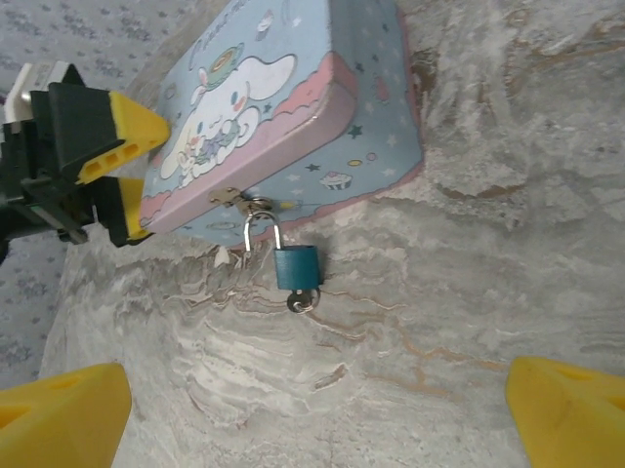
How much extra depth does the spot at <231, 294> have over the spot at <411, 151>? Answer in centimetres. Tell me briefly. 10.0 centimetres.
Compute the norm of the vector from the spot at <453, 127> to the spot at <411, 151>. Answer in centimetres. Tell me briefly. Looks like 2.4 centimetres.
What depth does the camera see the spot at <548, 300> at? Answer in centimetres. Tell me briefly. Roughly 14.0 centimetres.
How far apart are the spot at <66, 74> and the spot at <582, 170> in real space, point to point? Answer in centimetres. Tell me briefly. 33.8 centimetres
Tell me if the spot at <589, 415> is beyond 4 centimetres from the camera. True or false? true
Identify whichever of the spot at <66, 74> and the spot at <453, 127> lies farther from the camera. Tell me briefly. The spot at <66, 74> is more distant.
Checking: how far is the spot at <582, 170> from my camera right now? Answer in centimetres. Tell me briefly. Estimated at 14.3 centimetres.
